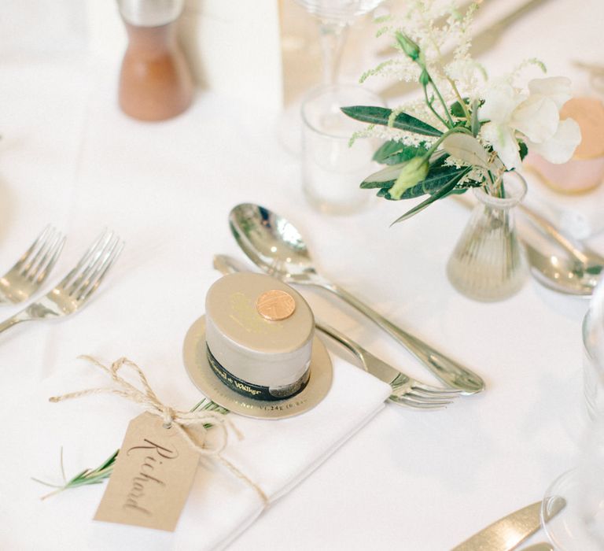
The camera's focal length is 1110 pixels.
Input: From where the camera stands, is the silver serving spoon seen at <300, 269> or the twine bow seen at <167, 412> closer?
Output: twine bow
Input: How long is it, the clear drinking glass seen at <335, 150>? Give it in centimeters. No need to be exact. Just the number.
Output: 8
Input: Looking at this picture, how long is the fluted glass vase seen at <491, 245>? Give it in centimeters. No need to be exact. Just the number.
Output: 7
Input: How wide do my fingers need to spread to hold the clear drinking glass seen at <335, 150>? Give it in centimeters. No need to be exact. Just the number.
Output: 5
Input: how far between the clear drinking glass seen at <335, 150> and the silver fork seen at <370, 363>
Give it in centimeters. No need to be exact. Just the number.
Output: 15
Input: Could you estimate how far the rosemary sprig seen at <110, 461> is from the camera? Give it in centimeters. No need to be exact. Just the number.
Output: 54
